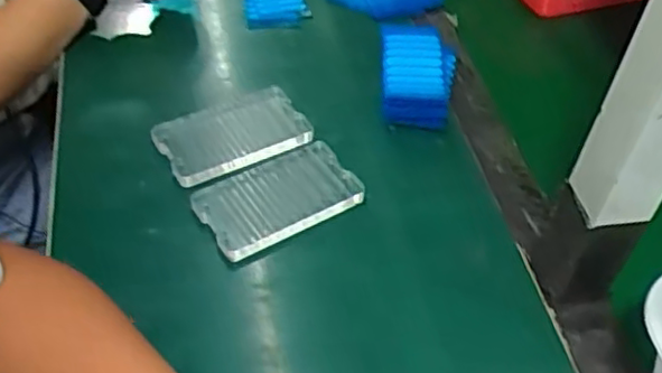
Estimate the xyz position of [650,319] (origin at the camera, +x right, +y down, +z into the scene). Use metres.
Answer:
(0.193, 0.081, 0.450)

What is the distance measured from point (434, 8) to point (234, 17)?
0.208 metres

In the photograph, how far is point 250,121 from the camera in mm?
633

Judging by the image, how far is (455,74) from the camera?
0.703 metres

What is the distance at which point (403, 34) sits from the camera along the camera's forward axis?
0.730m

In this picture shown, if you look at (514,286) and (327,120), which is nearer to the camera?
(514,286)

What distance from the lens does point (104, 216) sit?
55.7 cm

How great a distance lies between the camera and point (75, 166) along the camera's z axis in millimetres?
581

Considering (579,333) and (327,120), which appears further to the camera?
(327,120)

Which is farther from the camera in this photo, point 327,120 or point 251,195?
point 327,120

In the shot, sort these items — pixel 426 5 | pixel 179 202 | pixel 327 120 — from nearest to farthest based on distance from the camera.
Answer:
pixel 179 202
pixel 327 120
pixel 426 5

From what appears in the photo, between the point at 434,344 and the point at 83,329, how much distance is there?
23.4cm

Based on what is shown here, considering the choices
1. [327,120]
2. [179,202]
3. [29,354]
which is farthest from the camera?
[327,120]

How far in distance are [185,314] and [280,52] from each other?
1.036ft

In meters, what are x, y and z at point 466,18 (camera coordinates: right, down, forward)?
(0.159, -0.197, 0.873)

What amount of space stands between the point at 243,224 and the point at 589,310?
257mm

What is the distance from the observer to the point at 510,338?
1.687 feet

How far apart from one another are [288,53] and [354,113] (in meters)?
0.123

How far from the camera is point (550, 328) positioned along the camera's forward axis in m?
0.516

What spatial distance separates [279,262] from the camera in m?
0.558

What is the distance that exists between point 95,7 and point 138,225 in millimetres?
258

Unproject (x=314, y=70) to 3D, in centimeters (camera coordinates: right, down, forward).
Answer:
(-1.6, -11.3, 72.2)

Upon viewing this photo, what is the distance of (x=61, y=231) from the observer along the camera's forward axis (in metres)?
0.548
